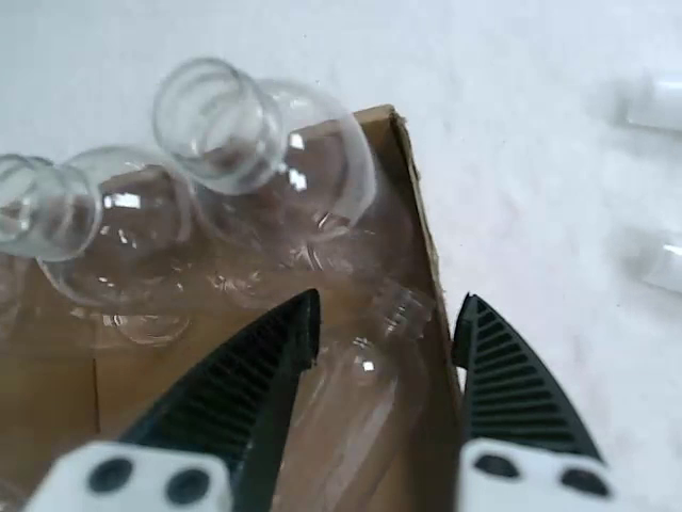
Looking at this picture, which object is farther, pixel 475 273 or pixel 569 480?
pixel 475 273

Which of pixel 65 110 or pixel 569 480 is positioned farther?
pixel 65 110

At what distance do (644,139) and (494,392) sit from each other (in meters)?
0.13

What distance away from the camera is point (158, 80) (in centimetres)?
24.3

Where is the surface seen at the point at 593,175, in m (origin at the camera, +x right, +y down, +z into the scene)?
(0.091, -0.031, 0.182)

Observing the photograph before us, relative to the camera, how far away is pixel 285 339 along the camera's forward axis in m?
0.12

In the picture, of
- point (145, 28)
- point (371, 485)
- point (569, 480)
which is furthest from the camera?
point (145, 28)

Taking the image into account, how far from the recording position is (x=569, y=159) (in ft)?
0.61

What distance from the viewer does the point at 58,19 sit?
0.906ft

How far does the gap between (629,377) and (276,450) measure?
0.12m

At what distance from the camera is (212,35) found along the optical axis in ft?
0.79

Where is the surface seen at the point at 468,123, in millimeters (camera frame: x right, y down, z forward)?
(48, -55, 198)

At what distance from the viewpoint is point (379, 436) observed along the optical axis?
183 millimetres

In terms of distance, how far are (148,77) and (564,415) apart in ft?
0.80

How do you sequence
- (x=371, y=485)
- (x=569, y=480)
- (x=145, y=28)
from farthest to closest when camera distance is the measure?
1. (x=145, y=28)
2. (x=371, y=485)
3. (x=569, y=480)

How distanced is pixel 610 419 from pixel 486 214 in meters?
0.08

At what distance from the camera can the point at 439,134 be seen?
20.1 cm

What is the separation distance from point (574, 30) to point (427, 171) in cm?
8.0

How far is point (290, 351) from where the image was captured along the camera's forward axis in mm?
117

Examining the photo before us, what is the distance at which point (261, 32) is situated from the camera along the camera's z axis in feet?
0.77

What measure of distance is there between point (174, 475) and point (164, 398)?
0.071 feet

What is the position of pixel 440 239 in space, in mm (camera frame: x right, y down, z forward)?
(36, -7, 194)

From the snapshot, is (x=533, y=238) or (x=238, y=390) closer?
(x=238, y=390)
